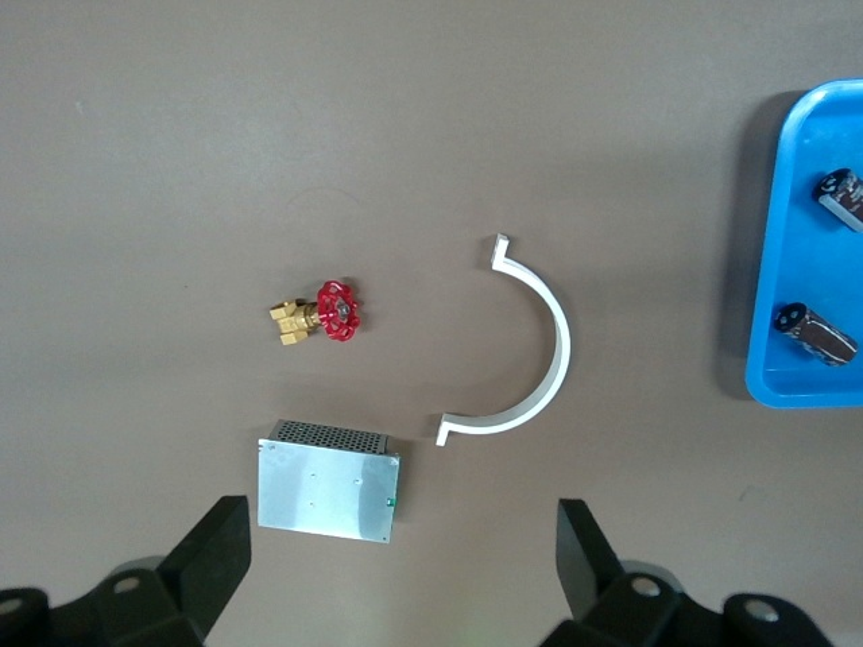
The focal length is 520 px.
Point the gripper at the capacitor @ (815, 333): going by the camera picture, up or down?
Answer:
Up.
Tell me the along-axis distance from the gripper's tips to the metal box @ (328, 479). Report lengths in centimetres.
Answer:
Around 31 cm.
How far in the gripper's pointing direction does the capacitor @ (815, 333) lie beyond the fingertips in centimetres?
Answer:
Around 27 cm.
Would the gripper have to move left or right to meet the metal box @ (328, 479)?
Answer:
Left.
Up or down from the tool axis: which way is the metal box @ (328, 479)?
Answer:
Down.
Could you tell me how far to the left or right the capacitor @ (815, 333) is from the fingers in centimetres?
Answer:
33 cm to the right.
